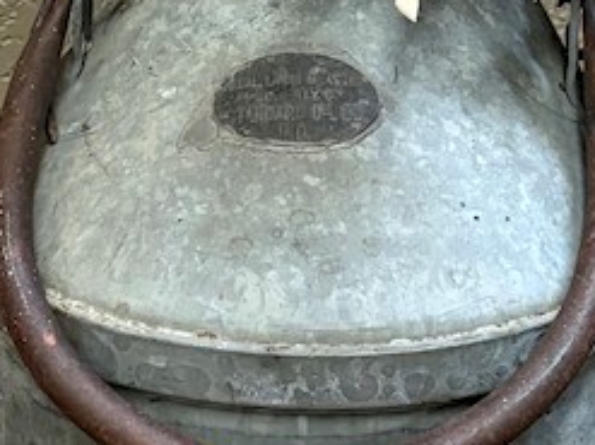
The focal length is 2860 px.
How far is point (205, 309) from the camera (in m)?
1.277
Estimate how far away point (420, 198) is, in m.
1.299
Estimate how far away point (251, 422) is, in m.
1.283
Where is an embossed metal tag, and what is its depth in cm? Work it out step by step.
Pixel: (297, 102)
Edge pixels: (215, 97), (381, 104)
Size in the image = sqrt((381 - 215)^2 + (104 - 97)^2) = 166 px
Physical size ≈ 7.6 cm
Distance from the camera = focal length * physical size / size in the image = 2860 * 7.6 / 166 = 130.9 cm
